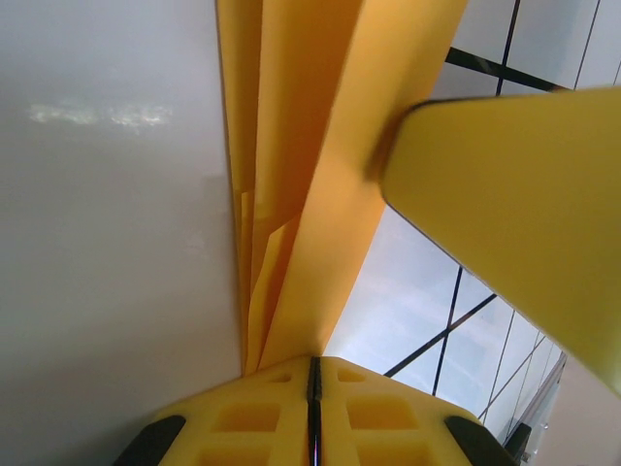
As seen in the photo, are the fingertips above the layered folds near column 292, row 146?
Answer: no
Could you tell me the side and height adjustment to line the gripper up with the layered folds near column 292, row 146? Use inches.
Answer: left: 0.2 in / up: 2.2 in
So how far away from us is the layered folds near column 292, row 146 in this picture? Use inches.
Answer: 2.6 in
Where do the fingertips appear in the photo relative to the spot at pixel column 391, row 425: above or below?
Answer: above
